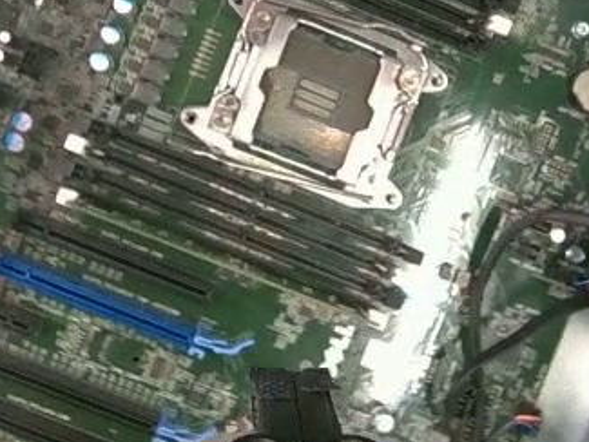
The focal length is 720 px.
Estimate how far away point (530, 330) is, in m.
0.297
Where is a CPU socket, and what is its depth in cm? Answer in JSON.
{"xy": [318, 93], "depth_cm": 31.4}
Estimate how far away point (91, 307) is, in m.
0.305
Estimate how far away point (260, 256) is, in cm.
31.4
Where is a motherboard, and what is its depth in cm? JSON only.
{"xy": [252, 104], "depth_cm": 30.8}
